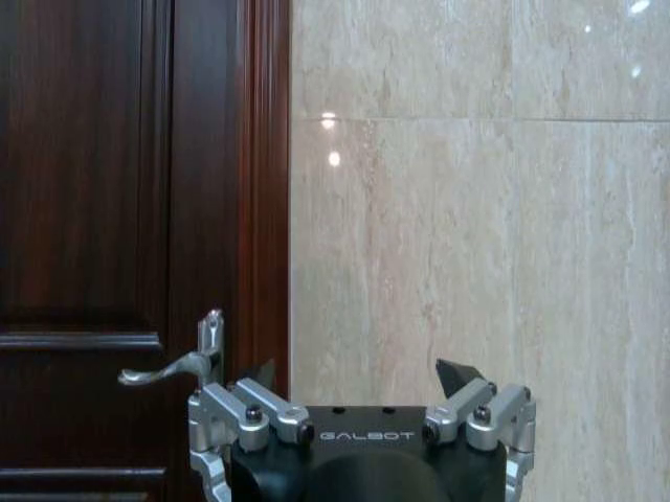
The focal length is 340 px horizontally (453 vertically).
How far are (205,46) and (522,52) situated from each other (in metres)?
0.420

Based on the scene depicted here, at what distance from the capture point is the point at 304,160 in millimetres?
382

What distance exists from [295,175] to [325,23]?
0.447 ft

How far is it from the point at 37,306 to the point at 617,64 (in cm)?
78.7

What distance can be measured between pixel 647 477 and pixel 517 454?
1.184ft

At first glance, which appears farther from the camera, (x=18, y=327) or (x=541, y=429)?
(x=18, y=327)

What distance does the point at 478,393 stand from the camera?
145 mm

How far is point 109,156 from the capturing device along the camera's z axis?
484mm

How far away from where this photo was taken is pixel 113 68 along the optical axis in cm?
48.7

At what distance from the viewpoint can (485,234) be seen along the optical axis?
379 millimetres

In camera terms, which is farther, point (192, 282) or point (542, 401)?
point (192, 282)

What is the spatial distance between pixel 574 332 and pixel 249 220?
0.375 meters

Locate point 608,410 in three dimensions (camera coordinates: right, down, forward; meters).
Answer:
(0.303, 0.130, 0.374)

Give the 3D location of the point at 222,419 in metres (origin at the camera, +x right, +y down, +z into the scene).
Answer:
(-0.047, 0.051, 0.138)

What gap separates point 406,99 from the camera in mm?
384

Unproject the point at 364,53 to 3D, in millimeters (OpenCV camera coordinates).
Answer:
(31, -173, 385)

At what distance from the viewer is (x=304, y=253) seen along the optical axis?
1.246ft

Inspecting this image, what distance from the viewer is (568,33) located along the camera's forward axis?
38.5cm

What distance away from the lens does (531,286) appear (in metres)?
0.378

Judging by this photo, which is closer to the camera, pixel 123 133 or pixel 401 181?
pixel 401 181

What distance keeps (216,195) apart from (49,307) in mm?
267
